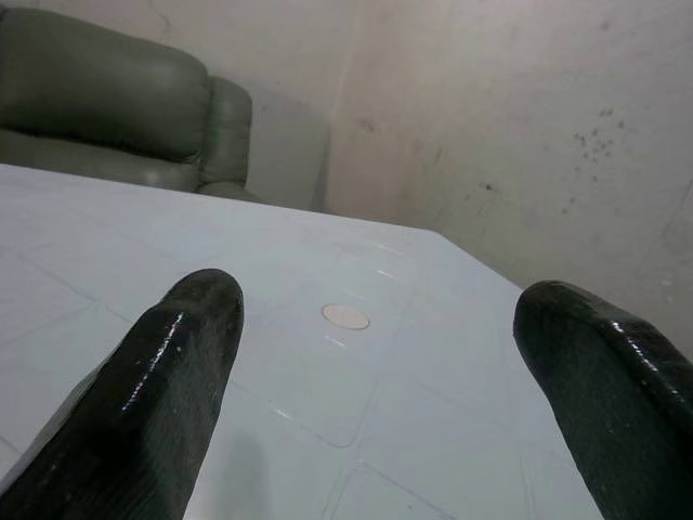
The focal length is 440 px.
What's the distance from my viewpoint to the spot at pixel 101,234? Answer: 45.5 cm
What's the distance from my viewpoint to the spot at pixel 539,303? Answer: 9.2 cm
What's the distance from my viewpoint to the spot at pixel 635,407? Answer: 6.5 cm
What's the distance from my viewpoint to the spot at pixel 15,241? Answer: 38.9 cm
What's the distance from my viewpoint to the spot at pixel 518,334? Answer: 10.2 cm
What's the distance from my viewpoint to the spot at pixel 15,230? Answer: 41.0 cm
